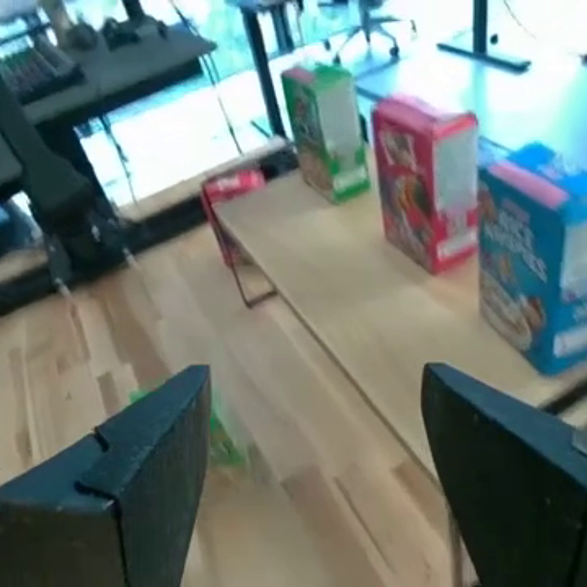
Which one's closer to my fingers, the red box at (x=428, y=139) or the blue cereal box at (x=558, y=209)?

the blue cereal box

Need the vertical delta between the gripper's pointing axis and the green box at (x=318, y=83) in end-effector coordinates.

up 6.7 centimeters

What's the approach distance from the fingertips to the green box at (x=318, y=83)?

approximately 39.6 centimeters

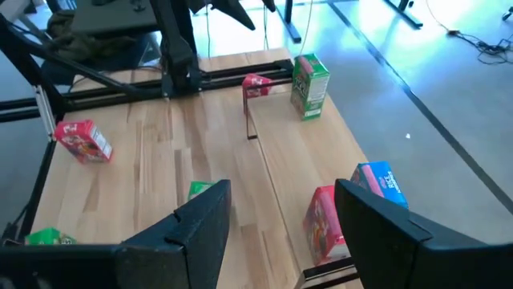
Which one's closer to my fingers, the green box at (x=310, y=75) or the blue box at (x=373, y=177)?

the blue box

